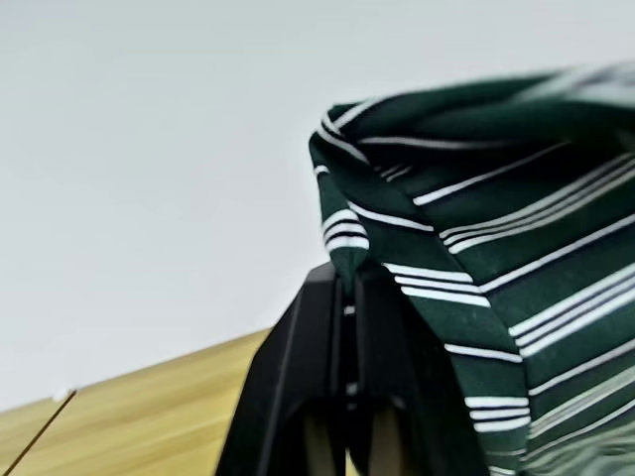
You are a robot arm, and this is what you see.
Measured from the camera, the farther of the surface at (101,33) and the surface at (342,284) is the surface at (101,33).
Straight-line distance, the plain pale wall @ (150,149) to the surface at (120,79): 0.097m.
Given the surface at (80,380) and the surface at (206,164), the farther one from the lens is the surface at (80,380).
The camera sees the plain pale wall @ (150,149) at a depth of 0.468m.
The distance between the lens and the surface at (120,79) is 0.429m.
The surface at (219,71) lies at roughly 0.442m from the camera.
